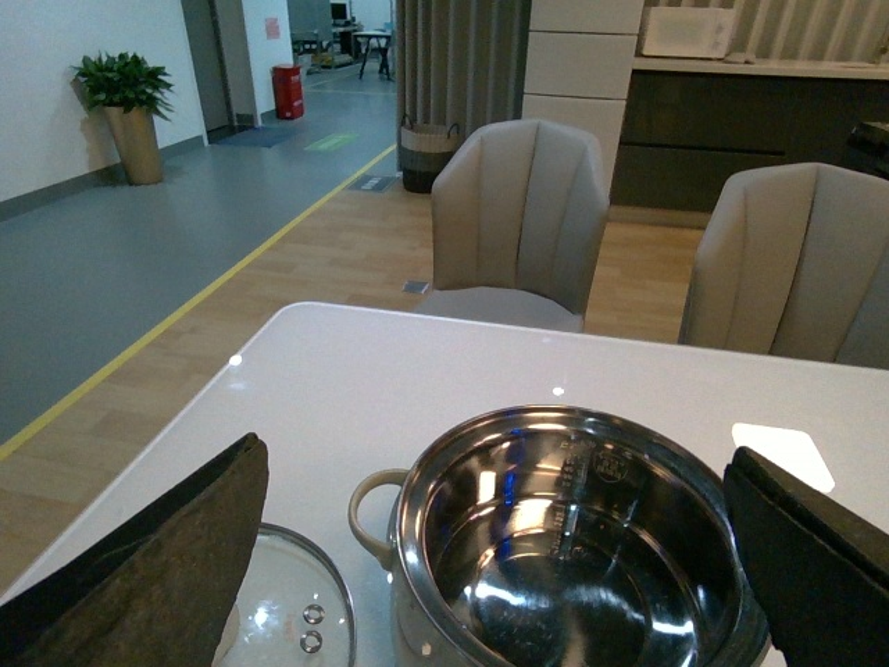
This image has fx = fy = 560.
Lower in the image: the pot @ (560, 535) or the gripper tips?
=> The pot @ (560, 535) is lower in the image.
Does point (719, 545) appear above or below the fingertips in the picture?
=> Point (719, 545) appears below the fingertips in the picture.
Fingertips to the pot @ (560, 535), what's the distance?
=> Estimated at 39.1 centimeters.
